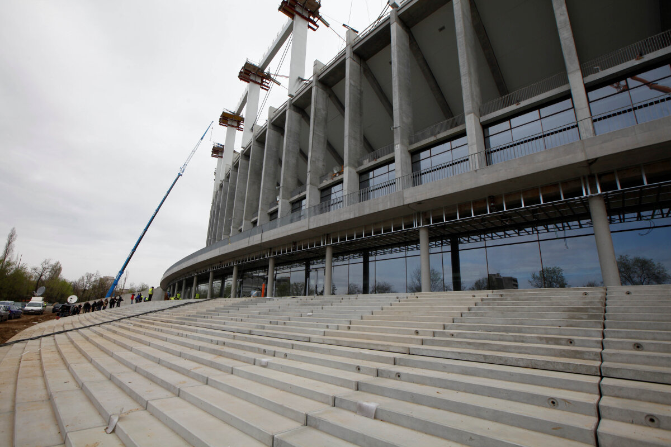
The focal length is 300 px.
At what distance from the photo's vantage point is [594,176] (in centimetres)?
1176

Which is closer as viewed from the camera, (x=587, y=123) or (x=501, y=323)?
(x=501, y=323)

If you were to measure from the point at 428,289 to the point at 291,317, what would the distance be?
7736mm

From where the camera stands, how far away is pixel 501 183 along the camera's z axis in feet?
41.7

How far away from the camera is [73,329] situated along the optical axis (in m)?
15.5

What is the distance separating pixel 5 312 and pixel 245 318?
85.7ft

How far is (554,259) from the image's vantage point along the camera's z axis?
46.3 ft

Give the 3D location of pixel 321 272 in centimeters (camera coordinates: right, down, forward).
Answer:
(-115, 398, 2408)

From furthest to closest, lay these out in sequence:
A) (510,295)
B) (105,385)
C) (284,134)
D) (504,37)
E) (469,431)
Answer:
(284,134) → (504,37) → (510,295) → (105,385) → (469,431)

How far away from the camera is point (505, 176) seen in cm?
1230

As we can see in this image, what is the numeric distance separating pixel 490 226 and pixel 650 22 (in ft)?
48.0

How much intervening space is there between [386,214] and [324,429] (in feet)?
47.1

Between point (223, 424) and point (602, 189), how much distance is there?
48.7 feet

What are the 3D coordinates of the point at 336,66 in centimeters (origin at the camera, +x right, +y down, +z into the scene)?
(7, -1317, 2505)

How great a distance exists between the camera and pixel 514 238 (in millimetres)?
15227

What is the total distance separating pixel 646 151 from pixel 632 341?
9686 millimetres

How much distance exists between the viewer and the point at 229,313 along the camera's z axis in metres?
14.4

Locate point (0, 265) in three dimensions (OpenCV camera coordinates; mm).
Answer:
(-44536, 5544, 39844)

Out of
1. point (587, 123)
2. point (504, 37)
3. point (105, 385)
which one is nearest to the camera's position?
point (105, 385)

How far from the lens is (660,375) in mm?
3342

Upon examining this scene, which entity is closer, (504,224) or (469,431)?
(469,431)

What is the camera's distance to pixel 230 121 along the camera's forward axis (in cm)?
5122

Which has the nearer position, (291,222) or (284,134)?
(291,222)
